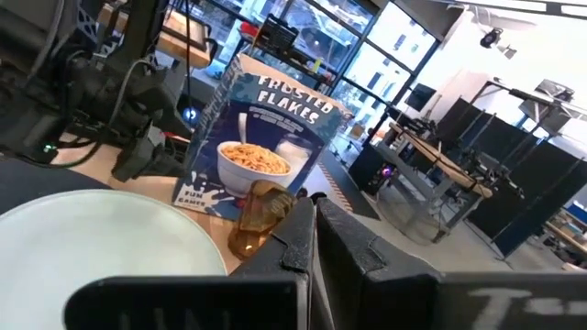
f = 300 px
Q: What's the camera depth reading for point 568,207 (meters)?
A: About 3.87m
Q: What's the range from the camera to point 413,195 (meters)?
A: About 3.37m
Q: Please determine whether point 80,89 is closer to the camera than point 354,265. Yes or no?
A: No
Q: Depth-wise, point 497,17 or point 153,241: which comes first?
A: Point 153,241
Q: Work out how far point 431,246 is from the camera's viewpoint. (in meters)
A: About 3.11m
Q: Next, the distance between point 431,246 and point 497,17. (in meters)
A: About 3.46m
